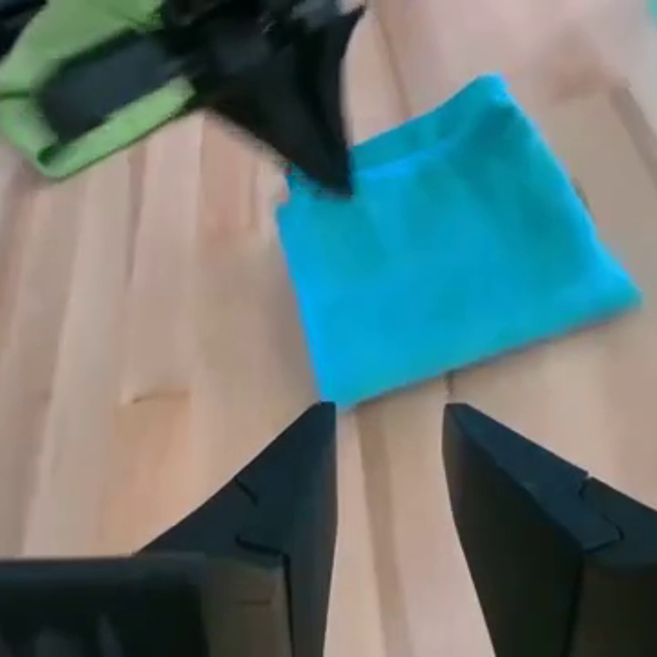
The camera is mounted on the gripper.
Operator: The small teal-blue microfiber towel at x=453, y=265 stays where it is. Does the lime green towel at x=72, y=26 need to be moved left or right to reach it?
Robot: right
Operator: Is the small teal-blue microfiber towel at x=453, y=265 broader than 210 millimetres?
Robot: no
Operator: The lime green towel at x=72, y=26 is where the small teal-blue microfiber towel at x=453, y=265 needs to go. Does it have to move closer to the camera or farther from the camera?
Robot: farther
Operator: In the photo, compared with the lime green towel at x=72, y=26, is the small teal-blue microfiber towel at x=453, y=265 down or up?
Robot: down
